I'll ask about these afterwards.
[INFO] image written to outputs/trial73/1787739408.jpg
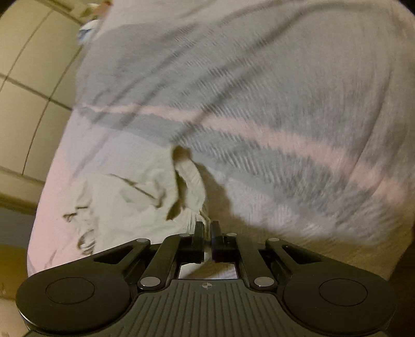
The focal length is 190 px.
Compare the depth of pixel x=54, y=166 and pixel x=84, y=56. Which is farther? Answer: It's pixel x=54, y=166.
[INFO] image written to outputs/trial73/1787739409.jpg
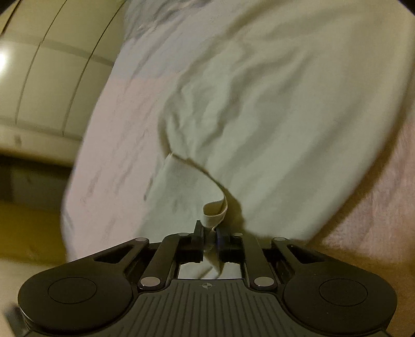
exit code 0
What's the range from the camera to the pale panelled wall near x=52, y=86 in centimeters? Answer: Close to 125.1 cm.
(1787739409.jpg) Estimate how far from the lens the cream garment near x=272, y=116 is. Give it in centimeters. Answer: That's 16.4 cm.
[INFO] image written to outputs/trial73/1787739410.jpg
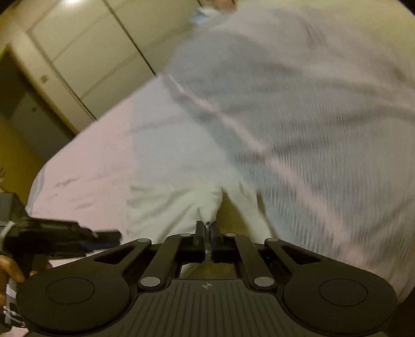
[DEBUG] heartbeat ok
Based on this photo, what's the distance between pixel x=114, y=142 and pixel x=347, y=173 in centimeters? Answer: 71.6 cm or so.
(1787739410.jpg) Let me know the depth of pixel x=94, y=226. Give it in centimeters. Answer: 42.0 cm from the camera.
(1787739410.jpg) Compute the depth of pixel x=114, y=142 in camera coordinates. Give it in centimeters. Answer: Looks like 67.0 cm.
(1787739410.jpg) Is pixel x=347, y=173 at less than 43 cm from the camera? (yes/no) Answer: Yes.
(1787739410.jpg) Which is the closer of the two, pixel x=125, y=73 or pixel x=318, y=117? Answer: Pixel x=318, y=117 sits closer.
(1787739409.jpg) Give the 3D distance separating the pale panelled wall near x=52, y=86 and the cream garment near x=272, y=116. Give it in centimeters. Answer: Just about 205.4 cm.
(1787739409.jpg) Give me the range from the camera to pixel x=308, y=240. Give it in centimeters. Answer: 13.4 cm, roughly.
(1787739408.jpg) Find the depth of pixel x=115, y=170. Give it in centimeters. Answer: Approximately 39.3 cm.
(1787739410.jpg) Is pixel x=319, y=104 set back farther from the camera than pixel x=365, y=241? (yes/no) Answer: Yes.
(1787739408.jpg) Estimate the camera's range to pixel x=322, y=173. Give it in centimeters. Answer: Depth: 16.1 cm.
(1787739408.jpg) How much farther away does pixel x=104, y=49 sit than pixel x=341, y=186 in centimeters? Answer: I'd say 34.7 cm.
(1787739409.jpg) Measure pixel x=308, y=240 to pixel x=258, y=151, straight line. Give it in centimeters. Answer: Estimated: 9.1 cm.
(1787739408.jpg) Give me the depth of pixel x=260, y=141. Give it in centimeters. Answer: Estimated at 21.3 cm.
